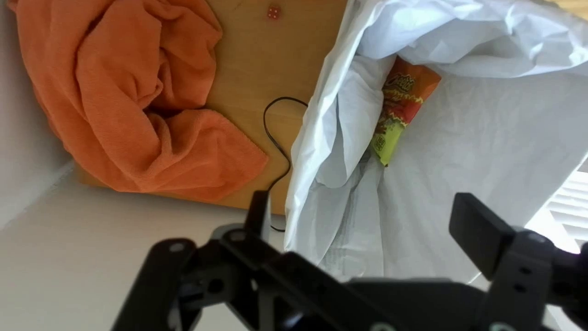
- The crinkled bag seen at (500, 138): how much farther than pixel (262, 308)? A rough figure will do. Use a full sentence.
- Relative to pixel (262, 308), the crinkled bag seen at (500, 138) is further back by 10 inches.
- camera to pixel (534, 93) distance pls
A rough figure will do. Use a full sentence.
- The scene depth at pixel (534, 93) is 12 inches.
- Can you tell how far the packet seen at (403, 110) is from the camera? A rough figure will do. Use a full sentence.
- The scene depth at the packet seen at (403, 110) is 16 inches.
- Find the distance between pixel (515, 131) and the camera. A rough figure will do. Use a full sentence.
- Relative to the camera, pixel (515, 131) sits at a depth of 13 inches.
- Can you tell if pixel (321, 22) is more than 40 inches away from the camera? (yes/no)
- no
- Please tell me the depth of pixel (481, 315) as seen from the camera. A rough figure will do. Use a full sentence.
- Pixel (481, 315) has a depth from the camera of 3 inches.
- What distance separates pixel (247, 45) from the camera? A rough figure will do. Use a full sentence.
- The estimated depth of pixel (247, 45) from the camera is 20 inches.
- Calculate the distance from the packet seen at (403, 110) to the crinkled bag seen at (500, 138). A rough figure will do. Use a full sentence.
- The vector from the packet seen at (403, 110) to the crinkled bag seen at (500, 138) has a length of 4 inches.
